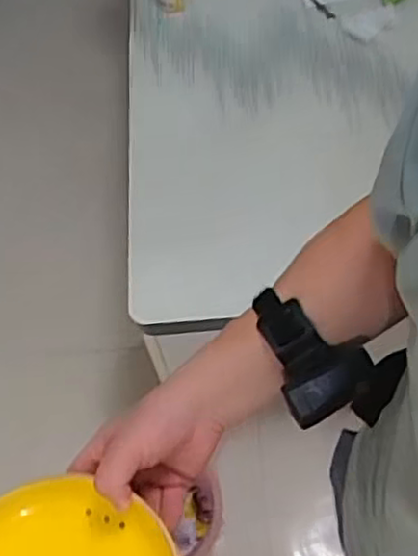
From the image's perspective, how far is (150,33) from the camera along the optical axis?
1274 mm

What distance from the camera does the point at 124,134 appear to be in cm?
192.7

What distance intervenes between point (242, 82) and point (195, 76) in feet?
0.281

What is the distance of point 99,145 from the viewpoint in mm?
1931

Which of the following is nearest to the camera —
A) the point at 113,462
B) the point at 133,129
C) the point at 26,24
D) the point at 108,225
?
the point at 113,462

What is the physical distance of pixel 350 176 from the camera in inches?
52.65

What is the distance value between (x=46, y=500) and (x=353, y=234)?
1.014ft

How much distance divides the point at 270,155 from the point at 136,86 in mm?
270

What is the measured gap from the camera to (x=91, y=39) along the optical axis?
1.781 meters

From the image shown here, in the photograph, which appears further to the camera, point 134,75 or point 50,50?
point 50,50

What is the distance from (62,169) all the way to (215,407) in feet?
5.023

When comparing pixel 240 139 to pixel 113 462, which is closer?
pixel 113 462

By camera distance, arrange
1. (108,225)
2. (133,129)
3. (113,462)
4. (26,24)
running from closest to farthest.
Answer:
(113,462), (133,129), (26,24), (108,225)

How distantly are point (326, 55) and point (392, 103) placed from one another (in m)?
0.154

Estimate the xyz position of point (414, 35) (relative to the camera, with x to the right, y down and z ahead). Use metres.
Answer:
(0.376, -0.441, 1.287)

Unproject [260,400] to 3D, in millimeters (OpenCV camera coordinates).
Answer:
(40, 95, 529)

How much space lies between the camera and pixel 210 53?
127.9 cm

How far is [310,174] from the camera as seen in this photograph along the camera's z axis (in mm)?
1333

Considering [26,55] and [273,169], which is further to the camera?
[26,55]

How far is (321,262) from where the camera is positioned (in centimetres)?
52.1

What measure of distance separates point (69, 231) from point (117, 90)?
41.8cm

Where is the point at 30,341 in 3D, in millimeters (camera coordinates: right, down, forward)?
(-497, 182, 1960)

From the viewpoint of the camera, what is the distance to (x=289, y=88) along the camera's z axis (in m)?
1.301
